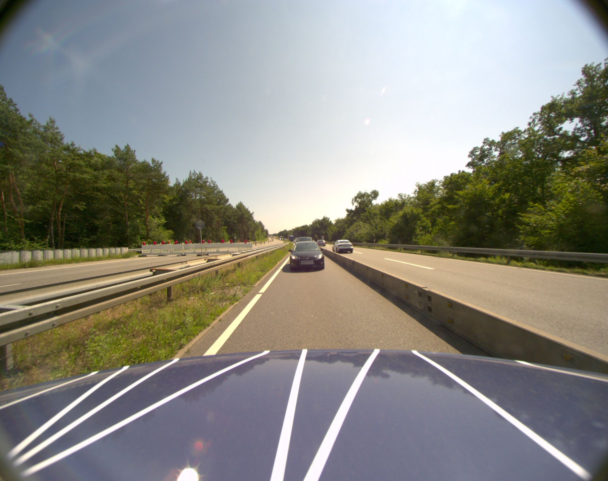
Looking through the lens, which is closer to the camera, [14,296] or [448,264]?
[14,296]

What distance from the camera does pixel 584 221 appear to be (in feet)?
35.0

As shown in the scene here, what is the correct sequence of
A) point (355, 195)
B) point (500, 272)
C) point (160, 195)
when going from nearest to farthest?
point (500, 272)
point (160, 195)
point (355, 195)

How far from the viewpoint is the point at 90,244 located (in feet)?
100.0

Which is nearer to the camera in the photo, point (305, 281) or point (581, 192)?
point (305, 281)

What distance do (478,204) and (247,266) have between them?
20.2 meters

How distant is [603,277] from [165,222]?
4763cm

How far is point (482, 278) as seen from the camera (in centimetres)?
822

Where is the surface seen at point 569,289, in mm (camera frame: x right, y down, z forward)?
(7827, 1372, 6330)

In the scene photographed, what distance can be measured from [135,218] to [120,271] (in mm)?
33564

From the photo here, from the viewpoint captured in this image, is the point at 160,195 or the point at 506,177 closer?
the point at 506,177

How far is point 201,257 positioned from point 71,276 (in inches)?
333

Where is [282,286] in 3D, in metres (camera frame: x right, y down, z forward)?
(-0.84, 1.59, 7.74)

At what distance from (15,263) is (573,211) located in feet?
94.6

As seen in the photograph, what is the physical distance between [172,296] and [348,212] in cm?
7334

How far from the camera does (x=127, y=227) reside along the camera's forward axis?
30.2 metres

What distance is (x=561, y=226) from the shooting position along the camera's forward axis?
10896 mm

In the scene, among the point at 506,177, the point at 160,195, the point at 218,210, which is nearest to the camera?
the point at 506,177

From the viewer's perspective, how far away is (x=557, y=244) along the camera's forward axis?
11.5m

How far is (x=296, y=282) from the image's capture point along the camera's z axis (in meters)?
8.43

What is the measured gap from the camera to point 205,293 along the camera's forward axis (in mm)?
5471

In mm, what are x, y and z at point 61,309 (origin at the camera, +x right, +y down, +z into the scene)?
(-3426, 935, 2998)

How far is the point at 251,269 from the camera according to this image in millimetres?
9352
